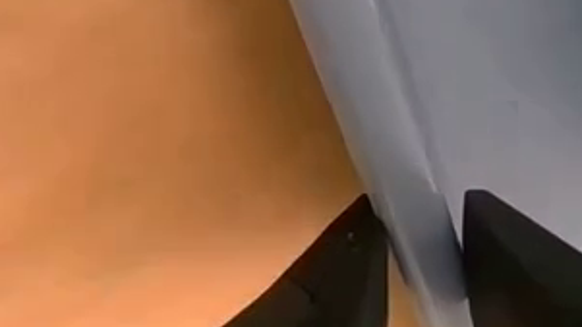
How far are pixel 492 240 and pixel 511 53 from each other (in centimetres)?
5.4

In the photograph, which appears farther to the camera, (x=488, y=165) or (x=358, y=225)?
(x=488, y=165)

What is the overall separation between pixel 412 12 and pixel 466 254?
0.147ft

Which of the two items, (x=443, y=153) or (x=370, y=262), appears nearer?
(x=370, y=262)

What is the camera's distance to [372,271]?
75mm

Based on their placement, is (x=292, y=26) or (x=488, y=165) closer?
(x=292, y=26)

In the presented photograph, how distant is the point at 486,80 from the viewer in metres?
0.122

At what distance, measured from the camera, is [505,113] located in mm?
126

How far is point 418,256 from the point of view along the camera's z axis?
0.103 m

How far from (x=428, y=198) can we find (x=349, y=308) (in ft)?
0.139

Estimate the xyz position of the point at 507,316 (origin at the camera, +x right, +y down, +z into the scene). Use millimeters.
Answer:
(27, 19, 77)

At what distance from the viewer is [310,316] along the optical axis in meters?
0.064

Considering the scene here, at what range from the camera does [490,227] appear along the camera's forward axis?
8.5 centimetres

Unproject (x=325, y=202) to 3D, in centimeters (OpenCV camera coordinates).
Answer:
(0.7, 0.7, 11.7)

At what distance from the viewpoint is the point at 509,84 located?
12.4 centimetres

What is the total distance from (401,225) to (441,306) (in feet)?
0.055

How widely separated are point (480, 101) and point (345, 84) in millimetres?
37

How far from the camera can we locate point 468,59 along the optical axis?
118 mm

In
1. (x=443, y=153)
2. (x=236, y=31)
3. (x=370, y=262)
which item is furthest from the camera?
(x=443, y=153)

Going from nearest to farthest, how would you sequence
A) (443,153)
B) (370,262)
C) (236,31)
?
(370,262) → (236,31) → (443,153)

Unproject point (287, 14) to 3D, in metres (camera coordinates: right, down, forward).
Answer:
(0.000, -0.025, 0.105)

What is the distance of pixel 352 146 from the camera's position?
0.104 metres
